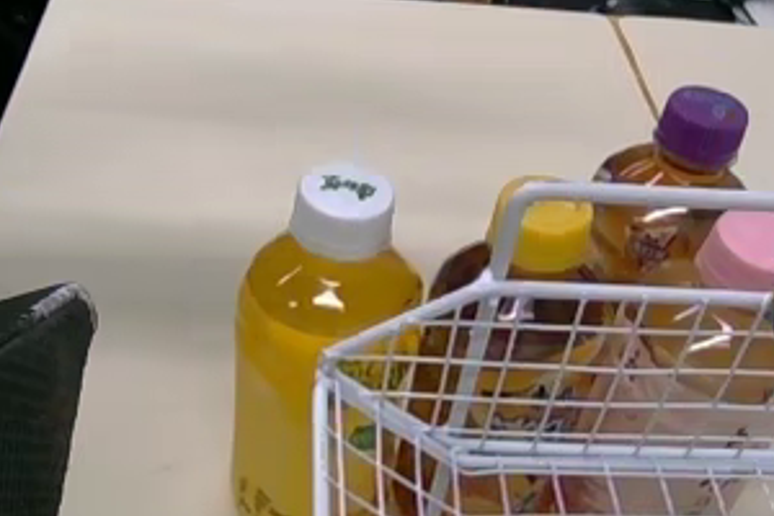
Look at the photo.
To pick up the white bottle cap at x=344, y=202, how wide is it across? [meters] around 0.029 meters
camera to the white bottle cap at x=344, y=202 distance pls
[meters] around 0.292 meters
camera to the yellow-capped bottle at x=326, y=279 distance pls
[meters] around 0.301 meters
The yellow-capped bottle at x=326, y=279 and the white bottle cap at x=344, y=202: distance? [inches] around 1.0 inches
